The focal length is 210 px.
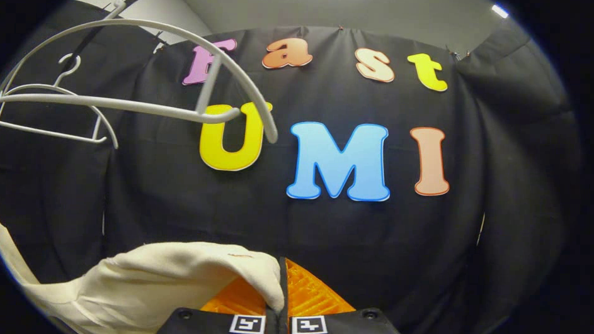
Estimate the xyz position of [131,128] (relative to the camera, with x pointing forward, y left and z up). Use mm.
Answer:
(733, 815, 234)

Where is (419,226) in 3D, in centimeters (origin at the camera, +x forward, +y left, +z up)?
(59.5, -44.5, -23.4)

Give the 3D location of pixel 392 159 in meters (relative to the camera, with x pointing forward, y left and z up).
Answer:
(0.652, -0.337, 0.032)

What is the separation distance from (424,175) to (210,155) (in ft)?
2.65

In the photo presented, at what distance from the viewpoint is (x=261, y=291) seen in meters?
0.08

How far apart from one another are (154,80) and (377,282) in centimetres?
149.9

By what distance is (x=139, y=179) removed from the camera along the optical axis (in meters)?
0.69

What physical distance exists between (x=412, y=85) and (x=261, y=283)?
0.94 m

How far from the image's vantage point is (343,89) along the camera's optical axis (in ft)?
2.39

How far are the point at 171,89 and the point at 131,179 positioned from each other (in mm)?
552

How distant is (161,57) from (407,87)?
134.5cm

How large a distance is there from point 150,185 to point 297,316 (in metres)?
0.87

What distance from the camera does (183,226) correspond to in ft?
2.13

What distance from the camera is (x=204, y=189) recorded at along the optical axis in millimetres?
680

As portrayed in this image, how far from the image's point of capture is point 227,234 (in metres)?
0.64

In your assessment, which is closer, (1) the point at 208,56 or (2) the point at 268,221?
(2) the point at 268,221

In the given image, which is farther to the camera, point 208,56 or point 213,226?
point 208,56

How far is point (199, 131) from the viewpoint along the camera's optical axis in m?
0.73

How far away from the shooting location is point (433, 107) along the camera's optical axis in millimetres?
680

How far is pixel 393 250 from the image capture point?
58.6 centimetres
